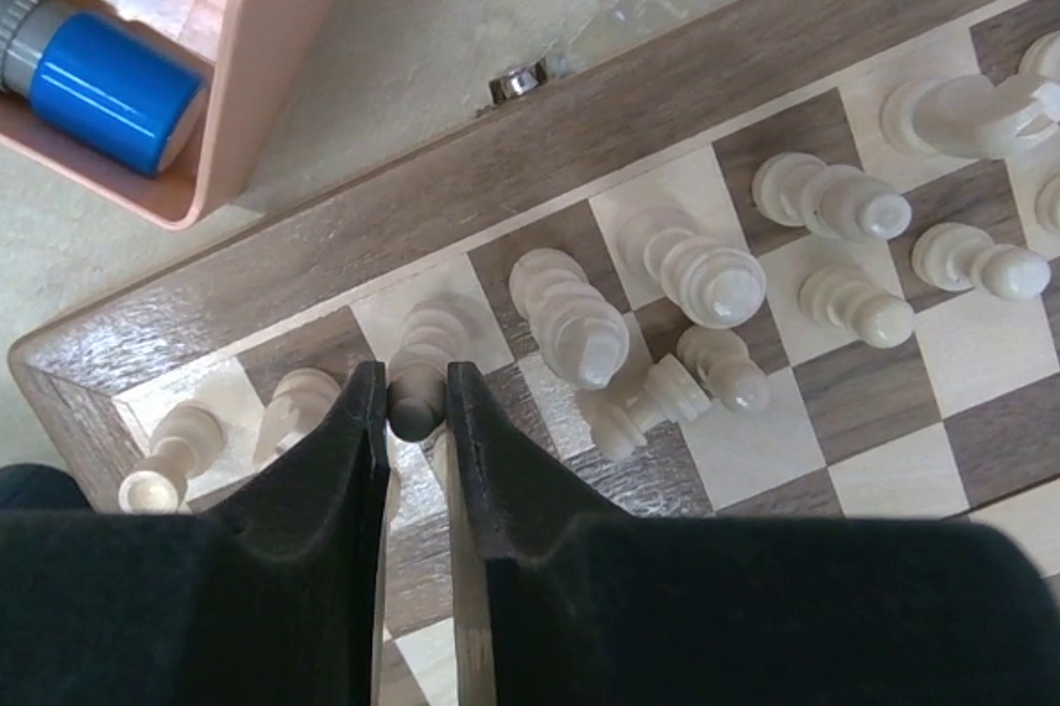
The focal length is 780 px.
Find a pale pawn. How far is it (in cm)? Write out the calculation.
Position in the image: (820, 196)
Edge pixels: (822, 236), (842, 165)
Apparent size = √((842 − 822)² + (236 − 165)²) = 74 px
Actual size ≈ 1.4 cm
Depth = focal length × actual size / apparent size = 780 × 1.4 / 74 = 14.8 cm
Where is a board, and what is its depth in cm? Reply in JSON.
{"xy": [994, 423], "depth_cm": 19.5}
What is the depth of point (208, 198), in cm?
16.5
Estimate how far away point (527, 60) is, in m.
0.195
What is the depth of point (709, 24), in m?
0.170
